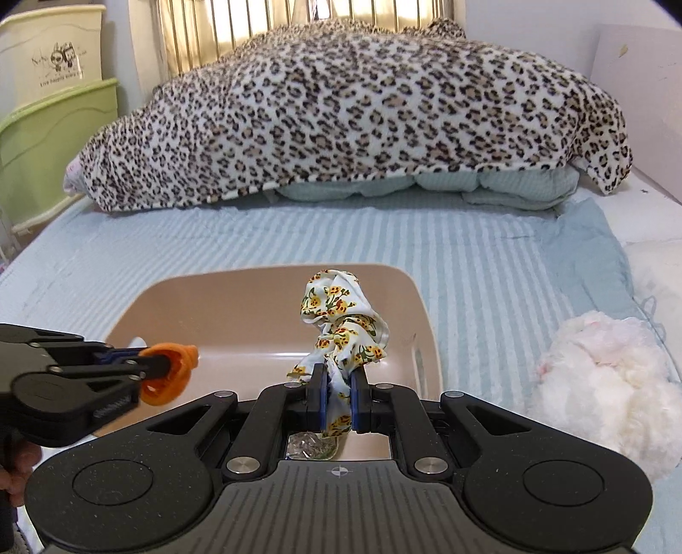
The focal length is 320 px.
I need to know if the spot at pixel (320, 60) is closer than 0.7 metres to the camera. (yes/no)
Yes.

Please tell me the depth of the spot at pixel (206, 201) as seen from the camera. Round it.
0.68 metres.

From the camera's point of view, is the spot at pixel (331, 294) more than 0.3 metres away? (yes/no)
No.

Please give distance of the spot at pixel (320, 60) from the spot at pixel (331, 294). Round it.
0.59 metres.

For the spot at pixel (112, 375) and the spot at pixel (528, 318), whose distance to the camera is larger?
The spot at pixel (528, 318).

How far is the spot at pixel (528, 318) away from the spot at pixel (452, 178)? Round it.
0.36 metres.

